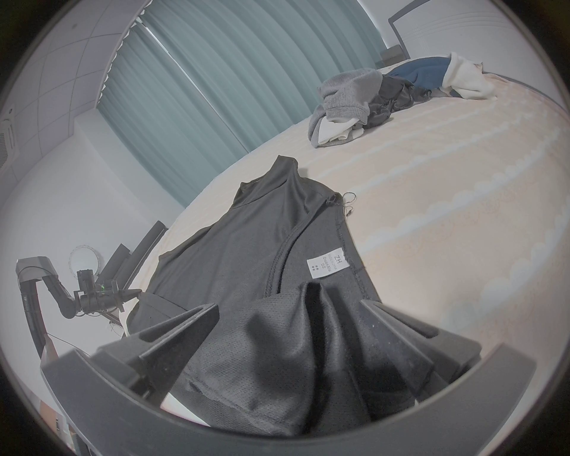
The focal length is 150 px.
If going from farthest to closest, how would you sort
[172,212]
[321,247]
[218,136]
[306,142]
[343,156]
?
[172,212], [218,136], [306,142], [343,156], [321,247]

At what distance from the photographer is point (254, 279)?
0.16 metres

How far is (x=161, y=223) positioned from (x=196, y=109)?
1.66 m

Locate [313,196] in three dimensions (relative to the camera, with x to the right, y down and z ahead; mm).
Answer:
(39, -42, 196)

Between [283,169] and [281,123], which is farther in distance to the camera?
[281,123]

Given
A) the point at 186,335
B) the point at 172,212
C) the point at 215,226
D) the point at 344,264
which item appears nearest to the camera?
the point at 186,335

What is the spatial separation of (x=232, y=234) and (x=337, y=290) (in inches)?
8.09

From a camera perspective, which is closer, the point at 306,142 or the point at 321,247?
the point at 321,247

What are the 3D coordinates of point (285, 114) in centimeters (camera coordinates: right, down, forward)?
(1.1, -106.9, 124.2)

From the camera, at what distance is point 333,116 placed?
0.26m

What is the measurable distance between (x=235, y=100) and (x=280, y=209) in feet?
5.29

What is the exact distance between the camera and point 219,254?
0.24m

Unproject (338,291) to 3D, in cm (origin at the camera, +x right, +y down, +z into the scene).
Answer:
(3.9, 4.5, 10.2)

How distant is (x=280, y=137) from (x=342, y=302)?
99.6 cm

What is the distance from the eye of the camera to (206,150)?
159.9cm

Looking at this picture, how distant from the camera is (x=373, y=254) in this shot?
0.11 m

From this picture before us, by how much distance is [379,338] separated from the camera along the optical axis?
6.4cm

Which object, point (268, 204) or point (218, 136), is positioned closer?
point (268, 204)

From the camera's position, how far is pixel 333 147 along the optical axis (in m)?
0.29

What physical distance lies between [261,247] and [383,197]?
5.82 inches

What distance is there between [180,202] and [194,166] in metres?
0.86

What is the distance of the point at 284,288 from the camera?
0.428ft

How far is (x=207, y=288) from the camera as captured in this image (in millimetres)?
190
